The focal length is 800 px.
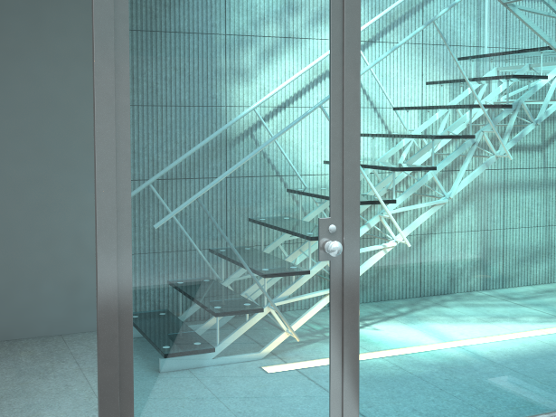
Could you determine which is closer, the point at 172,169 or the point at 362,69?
the point at 172,169

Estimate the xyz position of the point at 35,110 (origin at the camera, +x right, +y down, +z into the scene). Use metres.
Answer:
(-1.25, -0.51, 4.16)

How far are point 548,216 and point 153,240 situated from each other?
1.51 meters

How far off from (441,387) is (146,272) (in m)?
1.17

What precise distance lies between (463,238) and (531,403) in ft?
2.39

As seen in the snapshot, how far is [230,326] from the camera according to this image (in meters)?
2.55

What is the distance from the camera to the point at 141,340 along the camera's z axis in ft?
8.03

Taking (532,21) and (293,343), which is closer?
(293,343)

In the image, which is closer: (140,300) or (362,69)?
(140,300)

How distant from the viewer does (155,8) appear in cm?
236

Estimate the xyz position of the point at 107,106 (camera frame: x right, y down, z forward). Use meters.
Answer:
(-0.49, -0.30, 2.33)

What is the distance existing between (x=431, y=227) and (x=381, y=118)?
0.44 metres

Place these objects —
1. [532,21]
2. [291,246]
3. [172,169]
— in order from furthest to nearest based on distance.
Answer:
[532,21] → [291,246] → [172,169]

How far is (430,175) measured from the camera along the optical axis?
2.79 meters

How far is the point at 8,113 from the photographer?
13.5 feet

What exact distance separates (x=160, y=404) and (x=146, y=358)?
0.15 metres

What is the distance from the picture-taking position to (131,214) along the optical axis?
2395mm

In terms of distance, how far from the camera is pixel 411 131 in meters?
2.74

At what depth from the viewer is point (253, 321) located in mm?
2583

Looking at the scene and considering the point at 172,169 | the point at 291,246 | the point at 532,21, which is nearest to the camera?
the point at 172,169

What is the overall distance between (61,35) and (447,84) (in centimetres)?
226

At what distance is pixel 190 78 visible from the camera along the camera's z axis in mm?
2425

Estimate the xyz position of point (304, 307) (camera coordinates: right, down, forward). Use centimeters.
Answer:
(9, 32, 265)
